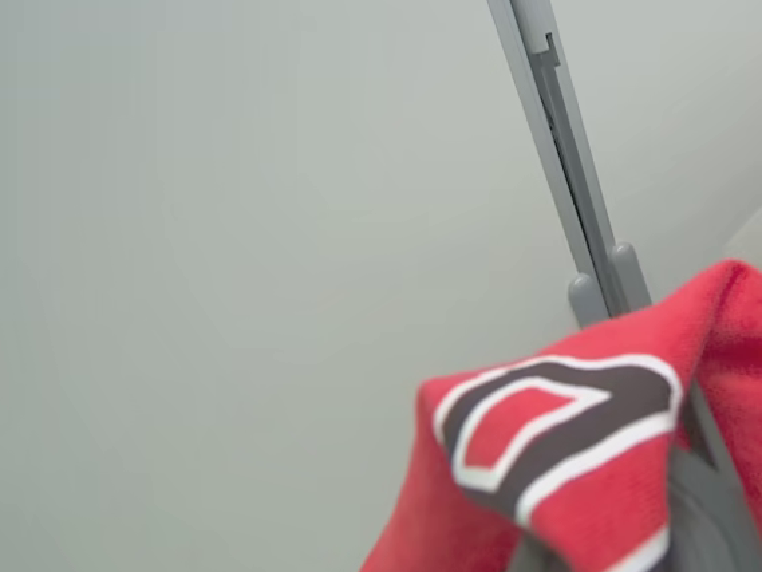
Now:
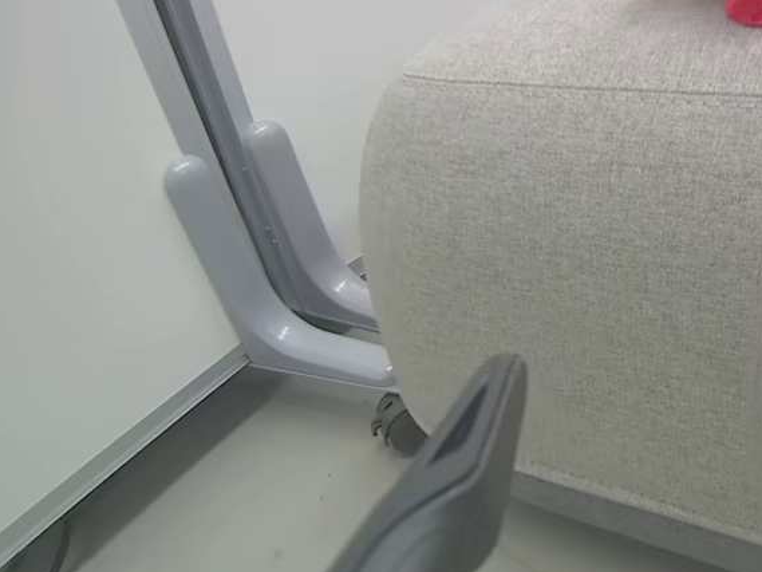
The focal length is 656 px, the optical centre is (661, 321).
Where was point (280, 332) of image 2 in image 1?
hidden
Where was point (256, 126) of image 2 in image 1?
[617, 246]
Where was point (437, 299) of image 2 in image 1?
hidden
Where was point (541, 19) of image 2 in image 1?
out of view
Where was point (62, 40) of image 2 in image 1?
[523, 217]
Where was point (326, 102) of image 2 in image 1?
[657, 220]
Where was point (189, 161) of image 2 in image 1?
[581, 277]
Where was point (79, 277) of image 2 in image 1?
[524, 352]
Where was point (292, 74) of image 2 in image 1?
[638, 206]
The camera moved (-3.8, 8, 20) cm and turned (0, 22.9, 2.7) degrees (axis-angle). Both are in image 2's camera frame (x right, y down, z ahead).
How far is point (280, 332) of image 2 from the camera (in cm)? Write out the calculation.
In image 1: hidden, so can't triangulate
Depth ≈ 57.8 cm
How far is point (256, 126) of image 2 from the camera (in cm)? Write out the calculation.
In image 1: (617, 246)
Lens distortion: too large to triangulate
Depth ≈ 54.6 cm
